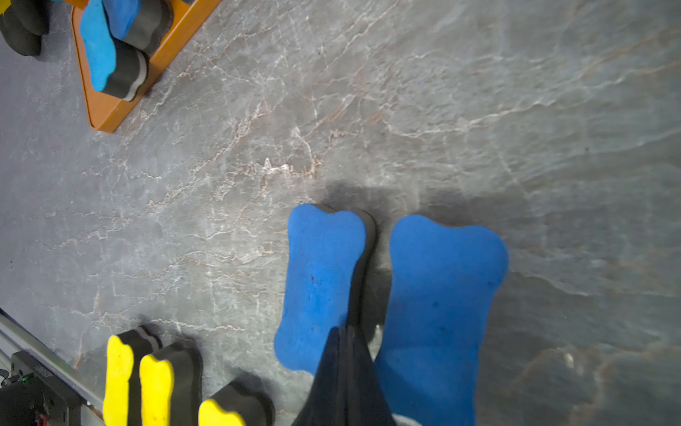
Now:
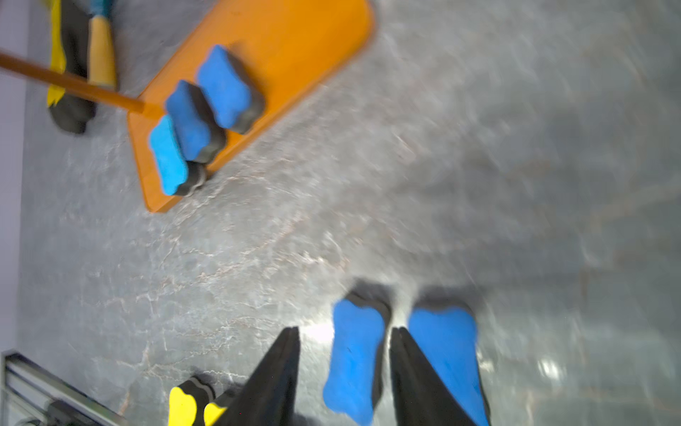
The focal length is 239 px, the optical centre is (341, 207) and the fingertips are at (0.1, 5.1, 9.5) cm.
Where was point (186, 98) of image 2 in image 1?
out of view
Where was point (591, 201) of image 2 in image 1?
out of view
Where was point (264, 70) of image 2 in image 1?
out of view
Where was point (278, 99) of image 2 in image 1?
out of view
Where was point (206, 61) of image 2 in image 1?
out of view
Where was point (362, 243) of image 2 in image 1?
[340, 136]
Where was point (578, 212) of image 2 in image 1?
out of view
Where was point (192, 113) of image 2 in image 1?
out of view
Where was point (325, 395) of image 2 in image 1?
[276, 347]
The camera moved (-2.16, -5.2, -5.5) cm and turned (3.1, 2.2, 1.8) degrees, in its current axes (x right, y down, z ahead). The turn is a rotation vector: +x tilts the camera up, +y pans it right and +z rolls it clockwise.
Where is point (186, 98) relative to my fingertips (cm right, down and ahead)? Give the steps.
In image 1: out of view, so can't triangulate
Depth by eye ≈ 21.6 cm
Right of the camera ≈ -14.1 cm
Down from the camera ≈ -9.1 cm
Offset = (right, down, depth) − fingertips = (-14.1, -9.1, 21.6) − (0.1, 5.1, 9.5) = (-14.2, -14.2, 12.1) cm
Is that point where the fingertips would close? no
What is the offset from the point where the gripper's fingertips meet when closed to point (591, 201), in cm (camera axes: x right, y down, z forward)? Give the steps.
In image 1: out of view, so can't triangulate
Depth by eye ≈ 12.8 cm
Right of the camera = (x − centre x) × depth ÷ focal length = (591 − 341) × 12.8 ÷ 239 = 13.4 cm
Down from the camera = (y − centre y) × depth ÷ focal length = (201 − 207) × 12.8 ÷ 239 = -0.3 cm
Offset = (right, down, depth) − fingertips = (13.4, -0.3, 12.8) − (0.1, 5.1, 9.5) = (13.3, -5.4, 3.3) cm
Is that point where the fingertips would close? no
